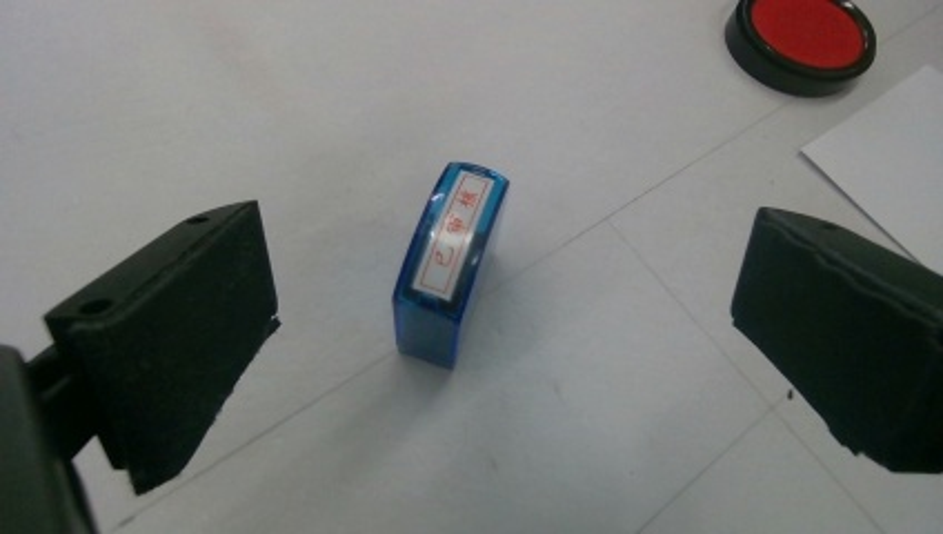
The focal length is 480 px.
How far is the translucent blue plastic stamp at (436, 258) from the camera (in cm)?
12.2
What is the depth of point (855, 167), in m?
0.22
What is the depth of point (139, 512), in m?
0.14
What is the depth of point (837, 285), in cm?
6.8
